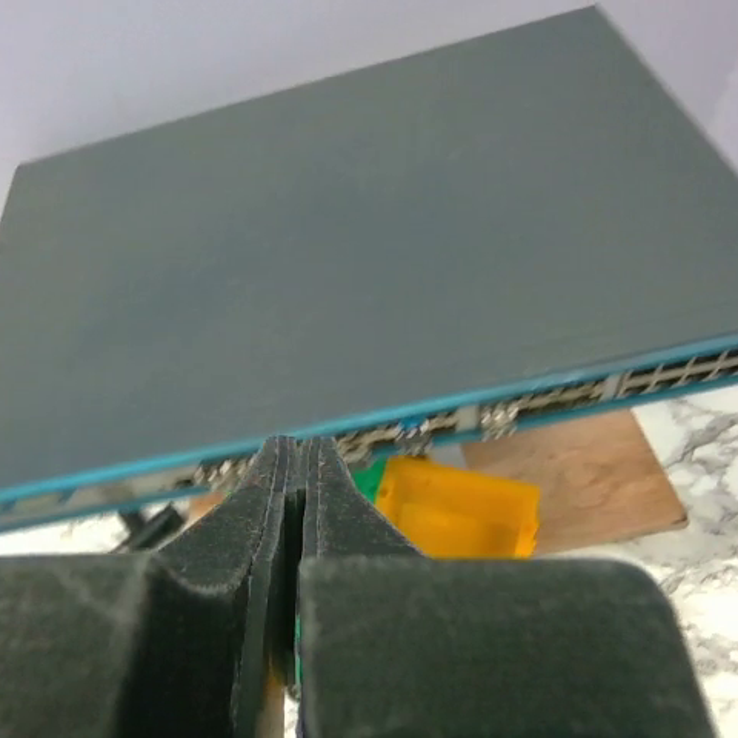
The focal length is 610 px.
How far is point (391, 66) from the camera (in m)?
0.428
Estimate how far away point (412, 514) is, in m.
0.540
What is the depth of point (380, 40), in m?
0.467
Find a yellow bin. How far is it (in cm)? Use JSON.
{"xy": [458, 514], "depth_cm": 53.3}
